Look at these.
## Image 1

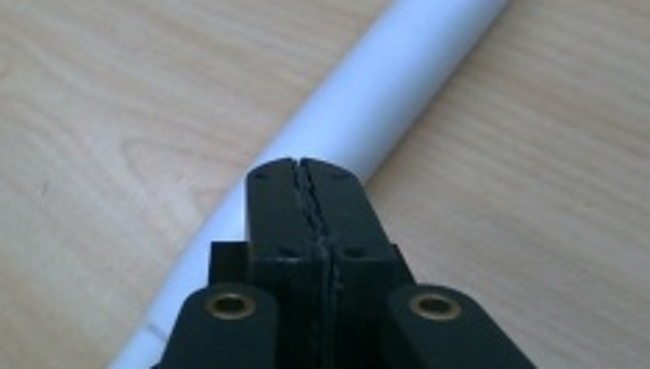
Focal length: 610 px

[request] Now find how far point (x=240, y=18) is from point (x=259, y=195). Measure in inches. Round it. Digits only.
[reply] 5
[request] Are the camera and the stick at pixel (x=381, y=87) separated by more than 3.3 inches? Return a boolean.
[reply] True
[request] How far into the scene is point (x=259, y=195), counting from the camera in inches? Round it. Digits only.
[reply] 4
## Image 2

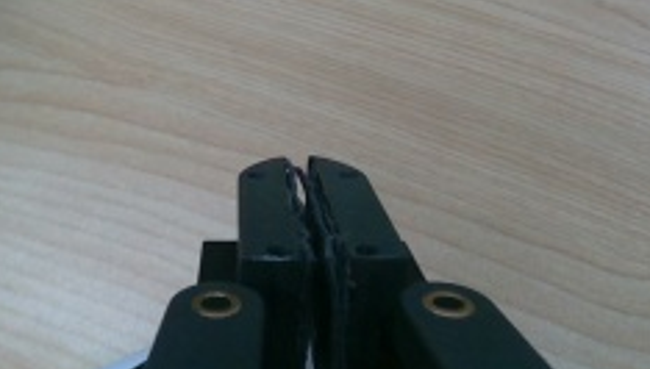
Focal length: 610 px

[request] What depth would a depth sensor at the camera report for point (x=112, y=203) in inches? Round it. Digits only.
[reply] 7
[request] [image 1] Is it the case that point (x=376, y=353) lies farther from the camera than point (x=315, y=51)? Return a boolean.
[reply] False
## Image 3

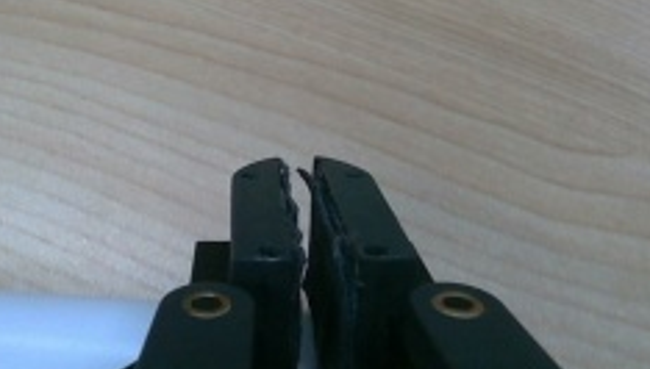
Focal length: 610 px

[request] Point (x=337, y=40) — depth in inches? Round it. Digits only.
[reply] 6
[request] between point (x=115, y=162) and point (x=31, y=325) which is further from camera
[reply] point (x=115, y=162)
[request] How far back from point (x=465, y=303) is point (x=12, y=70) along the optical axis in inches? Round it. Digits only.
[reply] 3
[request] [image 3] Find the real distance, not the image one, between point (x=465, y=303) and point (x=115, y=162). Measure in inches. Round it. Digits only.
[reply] 4
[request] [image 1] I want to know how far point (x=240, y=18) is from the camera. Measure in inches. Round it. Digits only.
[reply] 8
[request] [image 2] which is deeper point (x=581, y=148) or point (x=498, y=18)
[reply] point (x=498, y=18)
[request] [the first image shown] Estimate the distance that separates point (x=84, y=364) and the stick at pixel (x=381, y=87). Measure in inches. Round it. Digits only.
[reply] 4
